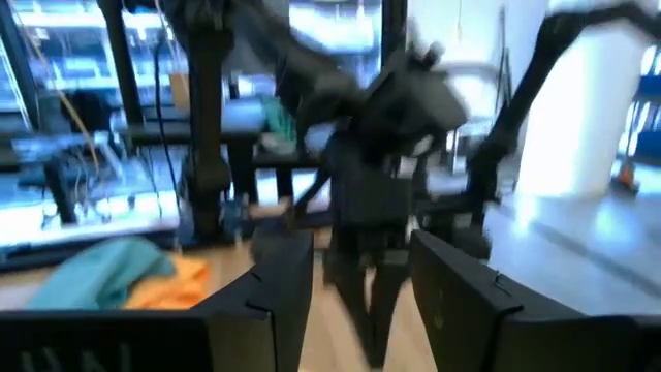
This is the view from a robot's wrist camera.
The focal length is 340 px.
State the lateral offset of the teal-blue microfiber towel at pixel x=90, y=283 with respect to the gripper tips. (Unit: cm)
left by 30.4
left or right of the gripper, the yellow cloth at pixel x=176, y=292?
left
